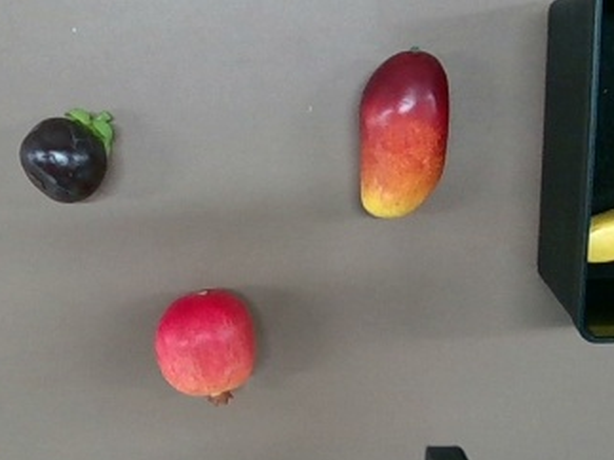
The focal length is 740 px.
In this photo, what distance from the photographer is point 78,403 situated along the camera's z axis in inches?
23.85

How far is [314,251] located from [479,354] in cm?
16.3

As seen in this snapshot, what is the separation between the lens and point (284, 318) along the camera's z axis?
59.8 centimetres

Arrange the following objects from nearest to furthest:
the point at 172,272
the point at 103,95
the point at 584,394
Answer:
the point at 103,95 < the point at 172,272 < the point at 584,394

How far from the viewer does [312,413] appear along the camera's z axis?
2.041 ft

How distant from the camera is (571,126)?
51.1 centimetres

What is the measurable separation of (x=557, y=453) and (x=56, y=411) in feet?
1.389

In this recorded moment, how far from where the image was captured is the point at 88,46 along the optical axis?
0.530 m

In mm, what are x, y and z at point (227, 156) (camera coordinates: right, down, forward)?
(-62, -56, 560)

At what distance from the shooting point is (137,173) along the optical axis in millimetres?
558

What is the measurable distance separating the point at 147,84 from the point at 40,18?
91 millimetres

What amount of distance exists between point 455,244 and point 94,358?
0.305m

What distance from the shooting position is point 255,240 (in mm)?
579

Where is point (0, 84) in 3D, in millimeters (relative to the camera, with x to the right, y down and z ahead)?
(-230, -109, 533)

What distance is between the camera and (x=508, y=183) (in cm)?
58.3

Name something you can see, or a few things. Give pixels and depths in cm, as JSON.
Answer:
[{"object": "tray", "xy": [563, 160], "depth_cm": 52.8}]

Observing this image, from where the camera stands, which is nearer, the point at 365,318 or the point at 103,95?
the point at 103,95

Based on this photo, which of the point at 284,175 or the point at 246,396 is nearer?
the point at 284,175
